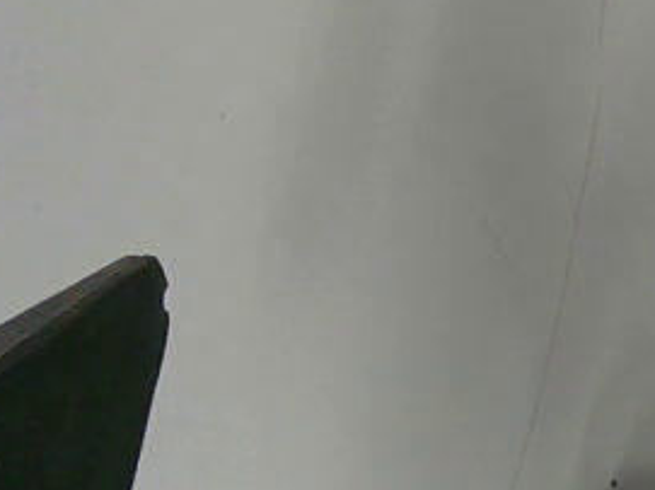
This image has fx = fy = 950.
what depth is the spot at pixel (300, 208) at ~387 mm.
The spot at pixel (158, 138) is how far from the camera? ~414 mm.
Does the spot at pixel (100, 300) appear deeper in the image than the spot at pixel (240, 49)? No.
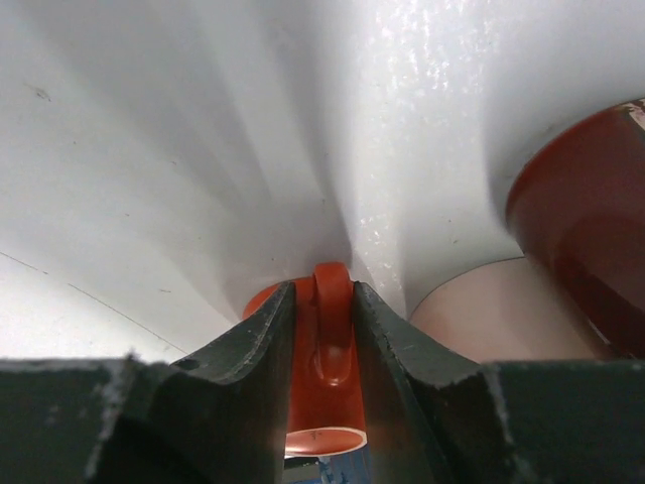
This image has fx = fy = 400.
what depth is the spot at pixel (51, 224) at ~130 mm.
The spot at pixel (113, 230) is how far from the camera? ~134 mm.
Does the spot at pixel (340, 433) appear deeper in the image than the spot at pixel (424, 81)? Yes.
